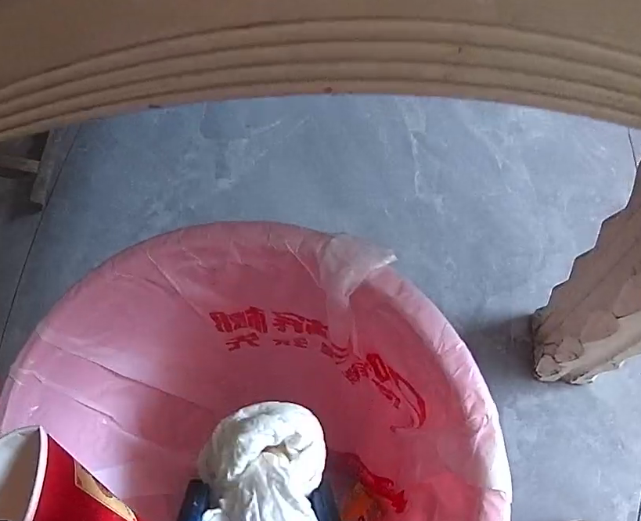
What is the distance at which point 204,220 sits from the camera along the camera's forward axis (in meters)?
0.559

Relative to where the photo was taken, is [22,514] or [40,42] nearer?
[40,42]

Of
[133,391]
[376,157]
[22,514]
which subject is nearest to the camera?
[22,514]

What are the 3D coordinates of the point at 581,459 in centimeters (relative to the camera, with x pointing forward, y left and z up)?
(38.7, -25.9, -17.3)

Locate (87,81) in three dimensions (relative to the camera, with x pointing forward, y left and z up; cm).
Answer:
(14.5, 7.6, 6.6)

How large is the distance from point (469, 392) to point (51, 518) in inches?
6.48

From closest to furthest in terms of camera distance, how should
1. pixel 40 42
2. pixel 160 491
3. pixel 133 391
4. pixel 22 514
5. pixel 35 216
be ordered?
pixel 40 42 < pixel 22 514 < pixel 133 391 < pixel 160 491 < pixel 35 216

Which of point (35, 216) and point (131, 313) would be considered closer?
point (131, 313)

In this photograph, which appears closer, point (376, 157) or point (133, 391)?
point (133, 391)

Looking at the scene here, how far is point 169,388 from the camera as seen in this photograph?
31.7 centimetres

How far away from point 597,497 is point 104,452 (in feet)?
1.440

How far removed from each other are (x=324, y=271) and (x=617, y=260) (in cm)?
18.2

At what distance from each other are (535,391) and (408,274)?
0.568 ft

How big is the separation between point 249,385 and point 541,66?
0.310m

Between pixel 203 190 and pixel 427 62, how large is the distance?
1.575 ft

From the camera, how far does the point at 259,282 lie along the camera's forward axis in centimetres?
24.9

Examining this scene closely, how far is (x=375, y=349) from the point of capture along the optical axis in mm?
251

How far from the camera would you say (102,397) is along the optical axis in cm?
26.7

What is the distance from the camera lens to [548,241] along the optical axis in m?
0.487

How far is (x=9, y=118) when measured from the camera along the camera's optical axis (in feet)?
0.527

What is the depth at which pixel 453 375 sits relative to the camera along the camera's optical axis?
0.181 metres

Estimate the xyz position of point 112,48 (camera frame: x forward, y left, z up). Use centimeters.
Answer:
(13.0, 6.0, 7.0)

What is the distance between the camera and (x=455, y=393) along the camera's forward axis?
0.179 m
